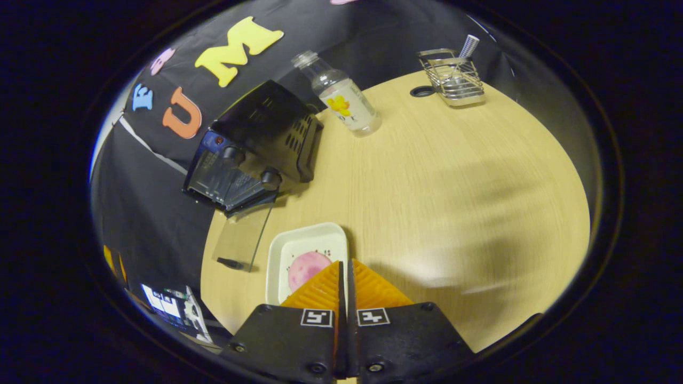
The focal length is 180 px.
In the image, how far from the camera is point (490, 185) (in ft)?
0.408

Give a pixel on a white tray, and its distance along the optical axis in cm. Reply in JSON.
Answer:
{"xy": [304, 245], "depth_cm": 23.0}

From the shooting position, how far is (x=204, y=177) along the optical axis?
1.137 ft

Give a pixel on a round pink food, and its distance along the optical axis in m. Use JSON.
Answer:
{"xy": [307, 269], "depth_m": 0.201}

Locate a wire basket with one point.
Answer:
[452, 77]

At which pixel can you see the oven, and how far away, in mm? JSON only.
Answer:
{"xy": [267, 133], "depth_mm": 240}

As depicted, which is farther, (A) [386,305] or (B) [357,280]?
(B) [357,280]

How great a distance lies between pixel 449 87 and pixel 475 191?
0.579 ft

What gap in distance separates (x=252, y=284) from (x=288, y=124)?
36.4 centimetres

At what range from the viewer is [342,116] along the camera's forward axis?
24.3 cm

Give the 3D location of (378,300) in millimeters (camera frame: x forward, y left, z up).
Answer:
(84, -21, -72)

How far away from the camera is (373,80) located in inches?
16.66

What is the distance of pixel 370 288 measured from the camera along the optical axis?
0.321ft

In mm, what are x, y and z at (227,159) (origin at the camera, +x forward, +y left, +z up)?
(199, 164, 58)

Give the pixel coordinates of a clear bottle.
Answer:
[341, 96]

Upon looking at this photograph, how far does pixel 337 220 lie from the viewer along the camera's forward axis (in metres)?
0.221

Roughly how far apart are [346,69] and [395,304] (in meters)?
0.608

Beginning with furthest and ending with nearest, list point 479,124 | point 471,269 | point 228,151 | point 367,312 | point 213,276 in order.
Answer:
point 213,276, point 228,151, point 479,124, point 471,269, point 367,312

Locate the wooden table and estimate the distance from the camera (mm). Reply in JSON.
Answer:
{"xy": [454, 202], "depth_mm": 143}

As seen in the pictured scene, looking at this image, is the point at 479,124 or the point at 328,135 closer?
the point at 479,124

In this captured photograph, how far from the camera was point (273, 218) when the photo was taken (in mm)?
318

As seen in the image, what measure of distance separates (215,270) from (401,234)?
0.618 meters

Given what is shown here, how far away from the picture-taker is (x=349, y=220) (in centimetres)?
21.0
